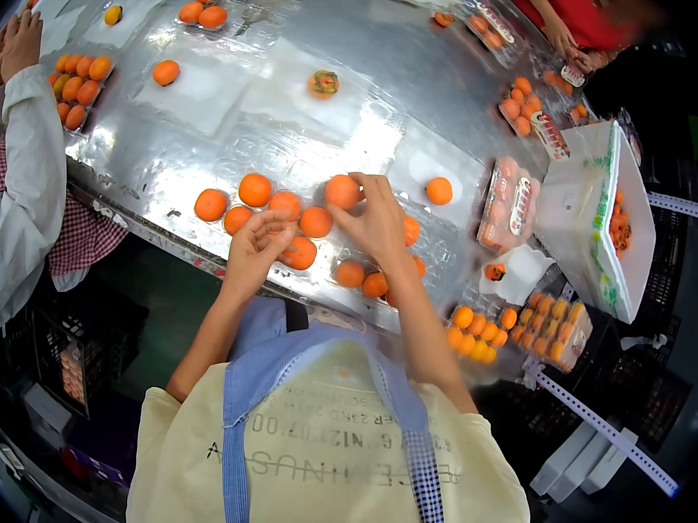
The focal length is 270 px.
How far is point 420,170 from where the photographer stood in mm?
465

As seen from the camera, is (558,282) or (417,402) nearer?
(417,402)

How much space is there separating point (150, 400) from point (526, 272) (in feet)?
2.489

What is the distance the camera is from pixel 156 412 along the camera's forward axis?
210 mm

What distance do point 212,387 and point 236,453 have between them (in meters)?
0.104

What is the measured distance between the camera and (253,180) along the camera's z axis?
1.202 ft

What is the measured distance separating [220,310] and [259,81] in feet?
1.172

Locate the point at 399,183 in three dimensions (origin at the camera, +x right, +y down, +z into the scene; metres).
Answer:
(0.089, -0.137, 0.455)

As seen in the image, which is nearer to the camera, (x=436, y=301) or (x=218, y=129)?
(x=218, y=129)

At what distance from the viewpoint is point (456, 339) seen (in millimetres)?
537

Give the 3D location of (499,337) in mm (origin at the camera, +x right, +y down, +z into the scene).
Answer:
(375, 187, 574)

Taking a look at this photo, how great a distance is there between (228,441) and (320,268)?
0.335m

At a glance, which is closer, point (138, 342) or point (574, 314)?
point (574, 314)

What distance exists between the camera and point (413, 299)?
34.8cm

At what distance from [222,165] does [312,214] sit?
0.562 ft

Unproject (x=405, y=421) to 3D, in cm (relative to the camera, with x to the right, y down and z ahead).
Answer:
(5.2, 14.4, 20.8)

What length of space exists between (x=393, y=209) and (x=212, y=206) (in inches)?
10.24

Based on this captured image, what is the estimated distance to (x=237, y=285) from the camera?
28.7cm

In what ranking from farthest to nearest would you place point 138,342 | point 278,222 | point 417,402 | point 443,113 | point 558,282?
1. point 138,342
2. point 558,282
3. point 443,113
4. point 278,222
5. point 417,402

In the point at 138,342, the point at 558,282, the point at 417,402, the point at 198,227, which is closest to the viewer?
the point at 417,402

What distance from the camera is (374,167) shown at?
0.450 m

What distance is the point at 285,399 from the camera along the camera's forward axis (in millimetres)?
202

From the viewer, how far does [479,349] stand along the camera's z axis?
0.562m
